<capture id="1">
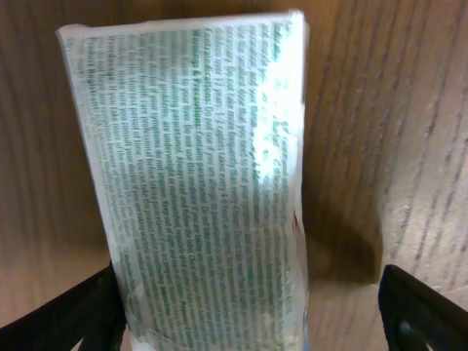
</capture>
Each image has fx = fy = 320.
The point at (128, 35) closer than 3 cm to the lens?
No.
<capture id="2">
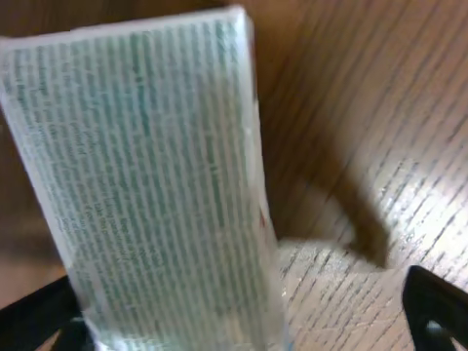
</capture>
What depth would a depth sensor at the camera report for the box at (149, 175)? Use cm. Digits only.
7
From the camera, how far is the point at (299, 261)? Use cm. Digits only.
10
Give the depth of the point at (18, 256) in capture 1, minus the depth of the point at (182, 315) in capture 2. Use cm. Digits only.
4
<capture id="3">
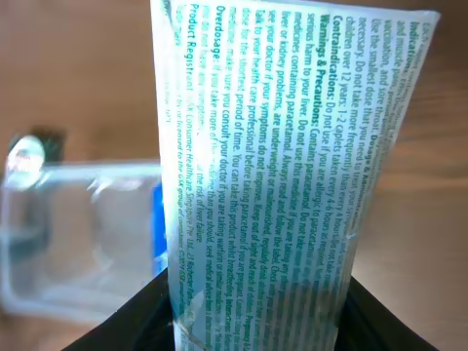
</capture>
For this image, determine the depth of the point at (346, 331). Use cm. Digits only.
7
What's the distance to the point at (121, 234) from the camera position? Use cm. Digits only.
39
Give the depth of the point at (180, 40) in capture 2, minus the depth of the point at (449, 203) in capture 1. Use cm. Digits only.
-2
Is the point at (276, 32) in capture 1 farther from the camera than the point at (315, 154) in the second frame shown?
No.
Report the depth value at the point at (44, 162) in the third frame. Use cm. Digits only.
40
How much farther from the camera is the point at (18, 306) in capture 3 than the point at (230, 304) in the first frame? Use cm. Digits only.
38
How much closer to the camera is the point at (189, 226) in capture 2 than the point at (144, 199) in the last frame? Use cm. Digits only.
30
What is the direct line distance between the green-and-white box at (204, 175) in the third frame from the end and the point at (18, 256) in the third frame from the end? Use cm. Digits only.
10
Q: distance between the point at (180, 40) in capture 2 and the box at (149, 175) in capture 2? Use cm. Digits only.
3
